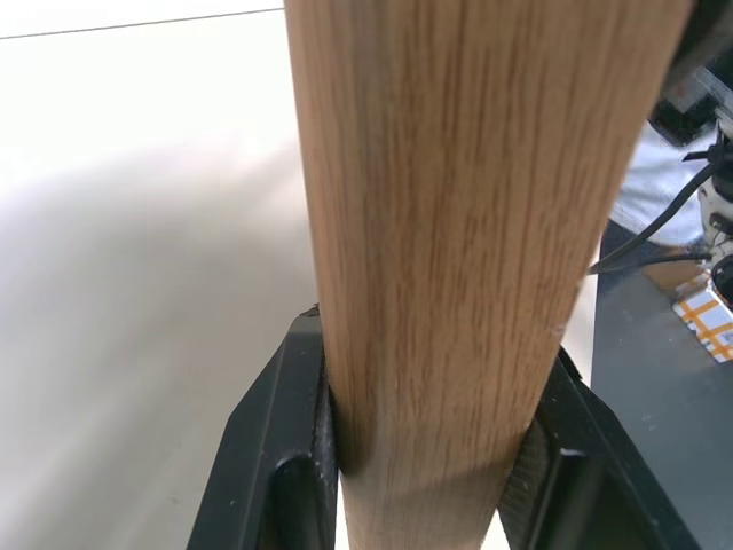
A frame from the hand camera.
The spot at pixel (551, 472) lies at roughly 6 cm from the camera.
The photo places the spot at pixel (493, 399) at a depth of 6 cm.
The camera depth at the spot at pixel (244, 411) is 6 cm.
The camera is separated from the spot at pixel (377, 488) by 7 cm.
